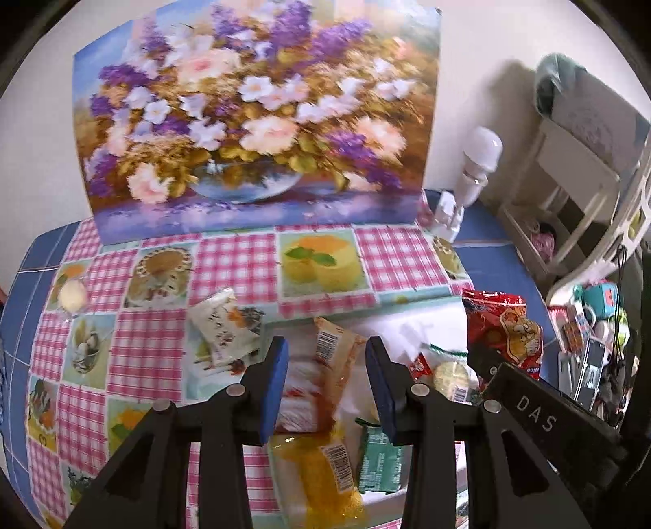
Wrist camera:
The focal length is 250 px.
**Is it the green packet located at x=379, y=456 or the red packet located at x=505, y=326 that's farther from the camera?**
The green packet, it's more distant.

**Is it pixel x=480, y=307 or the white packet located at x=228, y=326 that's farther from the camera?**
The white packet located at x=228, y=326, it's more distant.

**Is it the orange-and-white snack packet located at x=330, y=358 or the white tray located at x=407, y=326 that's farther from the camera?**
The white tray, it's more distant.

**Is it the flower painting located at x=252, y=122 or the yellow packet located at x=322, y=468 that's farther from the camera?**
The flower painting, it's more distant.

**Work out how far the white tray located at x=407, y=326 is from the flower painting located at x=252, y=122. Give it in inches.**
About 13.4in apart.

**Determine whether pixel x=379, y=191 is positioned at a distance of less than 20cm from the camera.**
no

